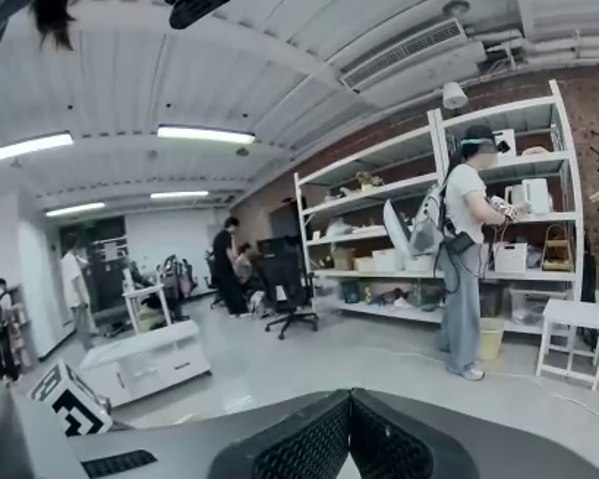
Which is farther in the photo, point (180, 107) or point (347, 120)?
point (347, 120)

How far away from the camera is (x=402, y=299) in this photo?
2035mm

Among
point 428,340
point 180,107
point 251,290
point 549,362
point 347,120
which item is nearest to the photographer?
point 549,362

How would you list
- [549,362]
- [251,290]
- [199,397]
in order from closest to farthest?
[549,362]
[199,397]
[251,290]

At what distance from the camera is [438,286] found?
2.055 metres

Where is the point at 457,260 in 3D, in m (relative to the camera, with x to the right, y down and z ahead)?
(0.875, 0.084, 1.036)

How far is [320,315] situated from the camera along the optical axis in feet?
9.257

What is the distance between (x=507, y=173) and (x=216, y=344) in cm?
338.7

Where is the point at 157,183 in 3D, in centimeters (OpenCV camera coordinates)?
(-309.0, -127.7, 469.9)

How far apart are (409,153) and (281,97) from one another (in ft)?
5.557

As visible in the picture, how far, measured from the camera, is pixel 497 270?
3.863 ft

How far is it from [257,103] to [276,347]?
9.494ft

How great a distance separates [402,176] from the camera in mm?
2419

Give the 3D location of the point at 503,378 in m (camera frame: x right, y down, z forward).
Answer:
(1.203, 0.802, 0.794)

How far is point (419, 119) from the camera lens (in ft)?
7.305

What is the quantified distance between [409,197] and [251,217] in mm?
4194

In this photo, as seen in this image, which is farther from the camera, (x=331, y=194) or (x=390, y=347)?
(x=331, y=194)

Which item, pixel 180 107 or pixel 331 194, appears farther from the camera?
pixel 331 194

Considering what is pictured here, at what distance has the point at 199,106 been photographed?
2.628 meters

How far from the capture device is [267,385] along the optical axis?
4.572 feet

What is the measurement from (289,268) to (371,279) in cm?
126.4

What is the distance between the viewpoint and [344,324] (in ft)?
7.682

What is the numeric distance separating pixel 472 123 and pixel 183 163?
4465 mm
